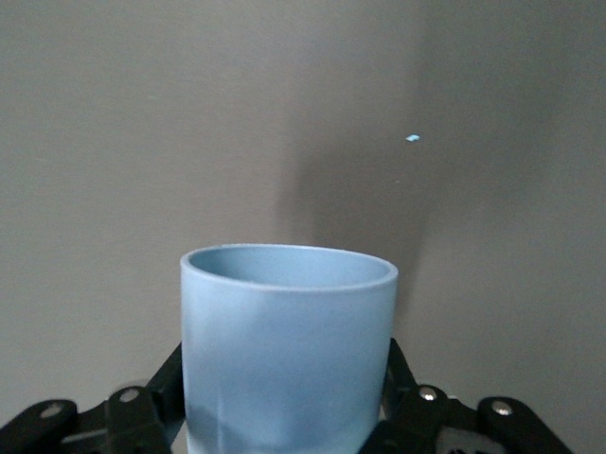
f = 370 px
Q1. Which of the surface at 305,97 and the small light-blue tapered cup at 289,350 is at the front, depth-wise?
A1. small light-blue tapered cup at 289,350

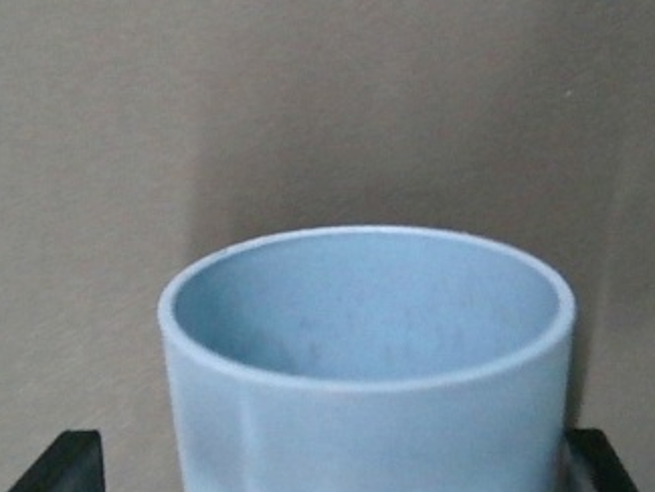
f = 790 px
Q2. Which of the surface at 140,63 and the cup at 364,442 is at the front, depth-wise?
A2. cup at 364,442

